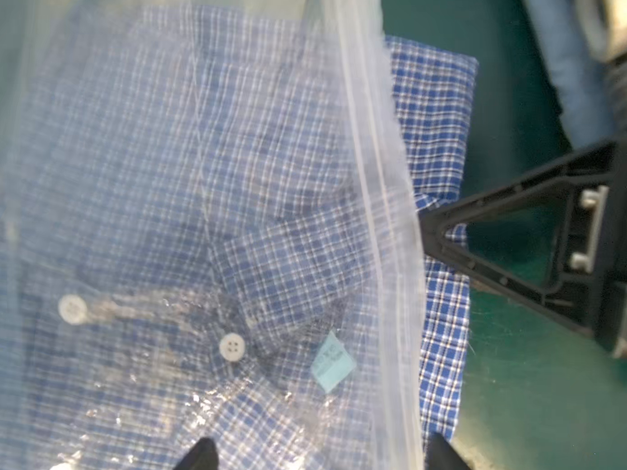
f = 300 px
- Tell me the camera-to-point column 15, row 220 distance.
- 16.1 centimetres
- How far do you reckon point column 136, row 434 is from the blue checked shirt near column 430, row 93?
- 23.2 centimetres
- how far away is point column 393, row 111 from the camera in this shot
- 16.8 centimetres
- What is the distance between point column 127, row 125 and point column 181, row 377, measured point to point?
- 12.9 centimetres
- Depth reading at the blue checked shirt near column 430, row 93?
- 17.2 centimetres
